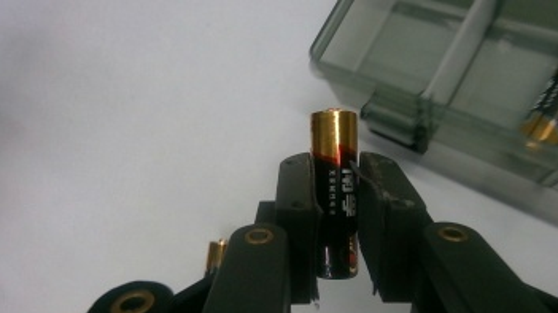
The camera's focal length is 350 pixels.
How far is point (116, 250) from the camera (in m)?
0.20
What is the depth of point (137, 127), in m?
0.21
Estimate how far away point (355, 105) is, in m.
0.16
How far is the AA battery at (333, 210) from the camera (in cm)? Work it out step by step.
True size ≈ 5.1 cm
Endpoints: (333, 110), (333, 278)
Size in pixels = 278 − 110 = 168 px
Depth = focal length × true size ÷ size in pixels = 350 × 5.1 ÷ 168 = 10.6 cm
